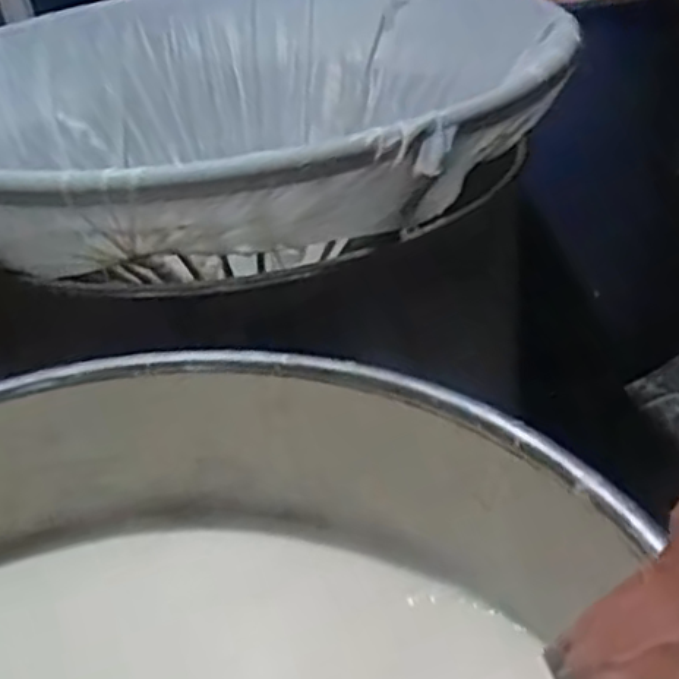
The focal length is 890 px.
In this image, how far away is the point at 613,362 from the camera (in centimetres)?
254.3

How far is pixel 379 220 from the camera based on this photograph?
865 millimetres

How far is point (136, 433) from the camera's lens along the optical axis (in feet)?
2.710

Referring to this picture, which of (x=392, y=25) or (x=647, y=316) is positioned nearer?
(x=392, y=25)

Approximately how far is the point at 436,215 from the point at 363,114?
544mm

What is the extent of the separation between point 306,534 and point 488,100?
449 mm

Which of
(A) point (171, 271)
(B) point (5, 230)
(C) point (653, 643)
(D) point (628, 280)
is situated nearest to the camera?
(C) point (653, 643)

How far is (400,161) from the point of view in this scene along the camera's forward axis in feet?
2.602

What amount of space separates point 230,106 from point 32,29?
1.056ft

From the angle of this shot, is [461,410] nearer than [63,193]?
Yes

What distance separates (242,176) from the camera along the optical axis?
0.765 meters

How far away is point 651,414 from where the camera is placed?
2006 millimetres

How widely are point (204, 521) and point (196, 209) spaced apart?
0.296m

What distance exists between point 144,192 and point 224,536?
0.331m

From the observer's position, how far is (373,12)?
55.97 inches

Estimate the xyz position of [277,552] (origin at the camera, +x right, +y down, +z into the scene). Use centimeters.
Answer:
(-5.8, 19.8, 84.8)

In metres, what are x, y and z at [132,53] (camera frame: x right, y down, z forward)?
(-0.330, -0.457, 1.406)

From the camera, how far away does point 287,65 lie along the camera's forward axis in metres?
1.469

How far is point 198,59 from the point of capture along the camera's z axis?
145.6 cm

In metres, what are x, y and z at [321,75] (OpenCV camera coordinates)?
(-0.030, -0.440, 1.460)

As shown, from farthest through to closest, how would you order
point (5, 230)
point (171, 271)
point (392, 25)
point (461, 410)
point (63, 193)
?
1. point (392, 25)
2. point (171, 271)
3. point (5, 230)
4. point (63, 193)
5. point (461, 410)

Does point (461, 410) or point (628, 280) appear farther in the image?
point (628, 280)

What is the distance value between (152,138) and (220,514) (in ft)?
2.550
